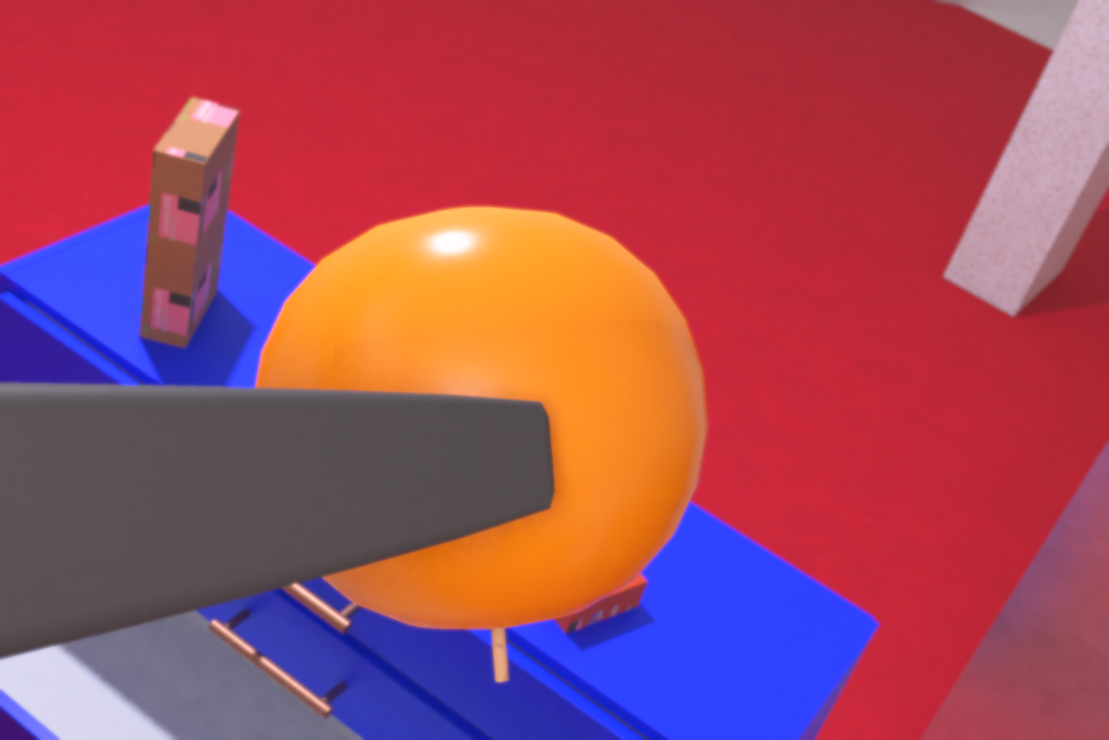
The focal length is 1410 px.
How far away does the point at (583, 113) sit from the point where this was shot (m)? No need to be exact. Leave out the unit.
2.9
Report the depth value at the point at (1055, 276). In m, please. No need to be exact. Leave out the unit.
2.8
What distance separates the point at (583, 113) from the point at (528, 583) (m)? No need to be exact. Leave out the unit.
2.7
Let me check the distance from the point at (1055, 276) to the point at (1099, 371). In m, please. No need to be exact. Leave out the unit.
0.3
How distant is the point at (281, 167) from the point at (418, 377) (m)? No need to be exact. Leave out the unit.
2.3
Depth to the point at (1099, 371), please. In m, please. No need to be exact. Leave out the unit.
2.6
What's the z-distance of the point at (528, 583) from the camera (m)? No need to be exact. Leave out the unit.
0.2
